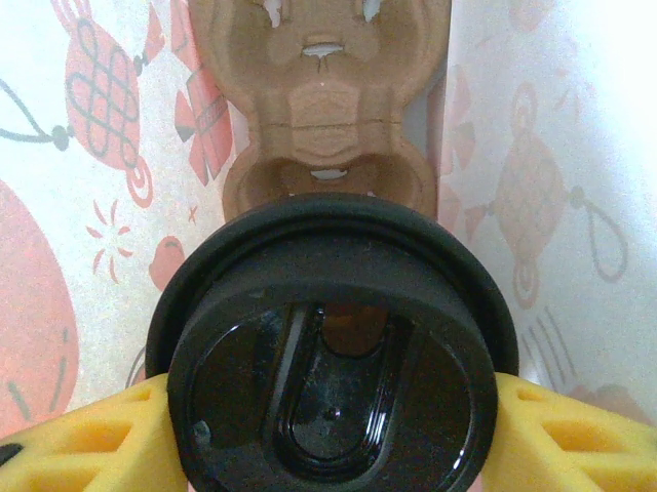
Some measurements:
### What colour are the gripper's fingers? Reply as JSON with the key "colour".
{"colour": "yellow"}

### Does the takeout coffee at column 334, row 349 lie beyond 0.19 meters of the camera? True or false?
False

### Are the camera and the spot at column 201, row 278 separated by more than 0.2 meters? True or false?
False

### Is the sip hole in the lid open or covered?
The sip hole in the lid is open.

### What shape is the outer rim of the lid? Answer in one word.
Round

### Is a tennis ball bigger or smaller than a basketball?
A tennis ball is smaller than a basketball.

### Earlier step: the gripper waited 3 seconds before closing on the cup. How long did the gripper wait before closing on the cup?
3 seconds

### what is distance of the spot at column 227, row 448 to the camera
Give it in m.
0.083

### At what distance from the camera does the brown pulp cup carrier at column 323, row 103 appear, in m?
0.183

